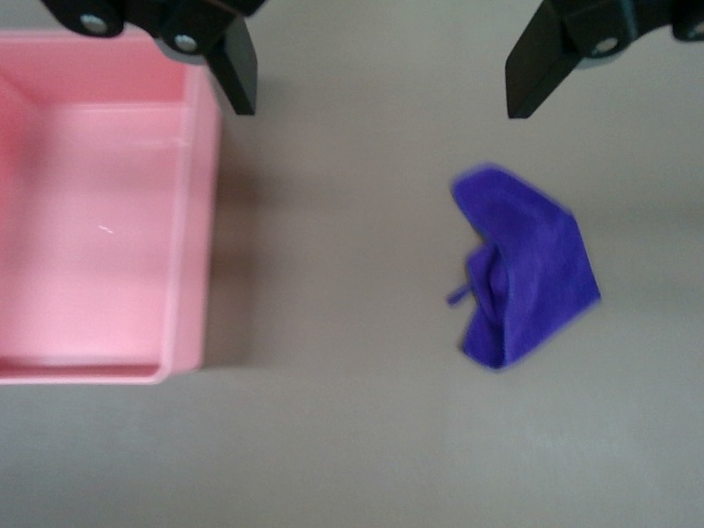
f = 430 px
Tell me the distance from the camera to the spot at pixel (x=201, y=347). Around 42.3 centimeters.
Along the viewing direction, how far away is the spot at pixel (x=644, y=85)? Around 49.5 centimeters.
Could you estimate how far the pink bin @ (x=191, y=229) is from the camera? Around 39.1 centimeters.
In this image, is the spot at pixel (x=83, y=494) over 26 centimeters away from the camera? Yes.
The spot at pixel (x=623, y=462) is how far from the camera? Around 39.5 centimeters.
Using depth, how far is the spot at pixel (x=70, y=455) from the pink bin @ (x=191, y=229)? Around 24.5 centimeters.
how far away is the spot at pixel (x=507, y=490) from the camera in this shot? Around 39.0 centimeters.
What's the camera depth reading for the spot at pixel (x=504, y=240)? Around 43.7 centimeters.
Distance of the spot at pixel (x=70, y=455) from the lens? Around 40.0 centimeters.
